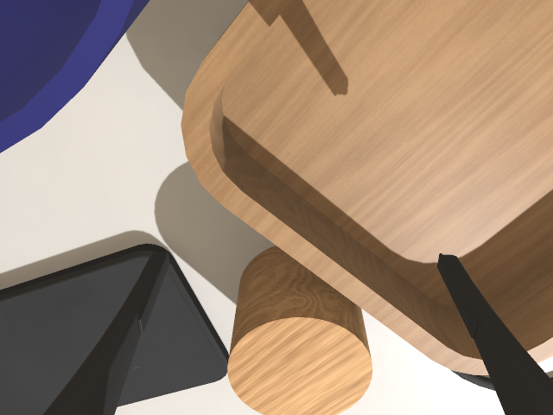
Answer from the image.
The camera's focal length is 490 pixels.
[request] Depth of the phone at (78, 317) minus depth of the cylinder at (295, 341)? Round it. Write numbers in words.
[reply] Two inches
[request] How far away does the tray at (391, 154) sit from the point where this was shot? Round it. Write numbers in words.
[reply] Seven inches
[request] Tell me how far into the scene the spot at pixel (99, 326) sits, measured from the camera. Round it. Write numbers in words.
[reply] Eight inches
[request] If I'm looking through this camera, how far away is the spot at pixel (262, 2)? Round it. Write numbers in words.
[reply] Five inches
[request] So is the spot at pixel (530, 66) further from the camera than 10 inches, would you say? Answer yes or no.
[reply] No
[request] Please tell me the depth of the spot at pixel (347, 161) as seen from the camera. Round it. Write numbers in words.
[reply] Seven inches
[request] For this image, determine the depth of the spot at pixel (552, 284). Round it. Write numbers in words.
[reply] Seven inches
